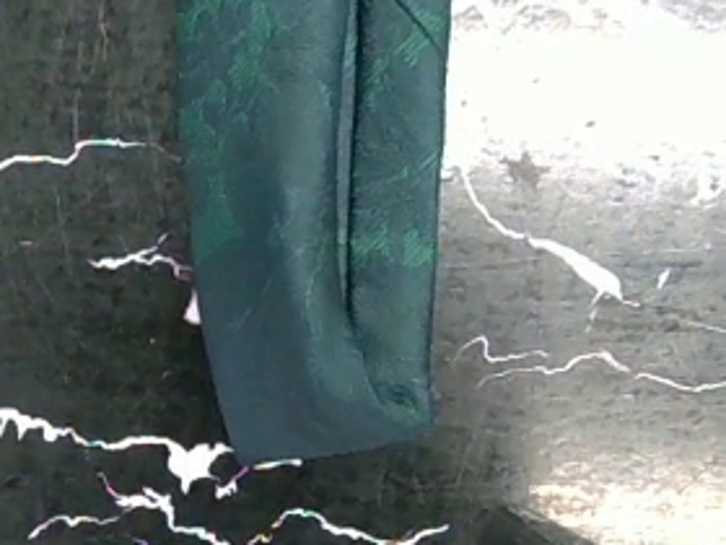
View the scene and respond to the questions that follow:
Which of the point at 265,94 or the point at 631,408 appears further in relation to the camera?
the point at 631,408

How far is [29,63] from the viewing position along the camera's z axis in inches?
7.66

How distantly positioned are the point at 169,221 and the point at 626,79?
3.44 inches

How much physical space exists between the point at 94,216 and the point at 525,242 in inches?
3.25

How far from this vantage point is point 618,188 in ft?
0.65

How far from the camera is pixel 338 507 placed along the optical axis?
200mm

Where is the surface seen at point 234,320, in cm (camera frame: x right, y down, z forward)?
(-2.3, 0.9, 18.4)

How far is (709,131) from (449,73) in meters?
0.05

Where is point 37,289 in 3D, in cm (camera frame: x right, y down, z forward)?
(-6.5, 0.3, 19.7)

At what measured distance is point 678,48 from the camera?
0.644 feet

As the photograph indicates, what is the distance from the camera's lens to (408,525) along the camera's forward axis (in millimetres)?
200

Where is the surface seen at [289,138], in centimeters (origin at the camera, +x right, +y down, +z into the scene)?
(-1.3, -2.2, 17.4)

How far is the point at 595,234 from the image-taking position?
0.20 meters

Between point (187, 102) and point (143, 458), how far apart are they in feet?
0.23

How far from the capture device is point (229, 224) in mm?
181

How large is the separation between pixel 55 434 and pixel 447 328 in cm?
8.1

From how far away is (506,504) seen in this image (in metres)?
0.20

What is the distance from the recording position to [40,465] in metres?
0.20

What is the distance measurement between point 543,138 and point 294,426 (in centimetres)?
7.0
